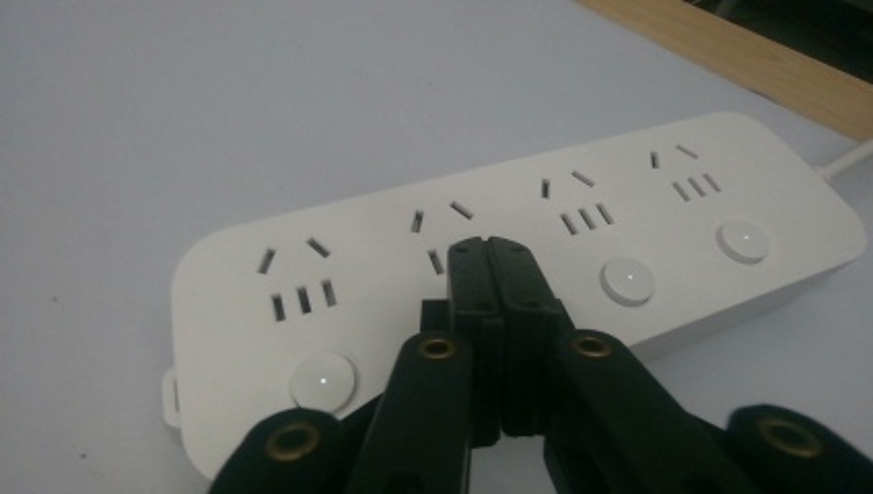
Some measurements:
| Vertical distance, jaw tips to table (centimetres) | 3.9 |
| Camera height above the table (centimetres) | 13.6 |
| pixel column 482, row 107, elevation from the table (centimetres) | 0.0 |
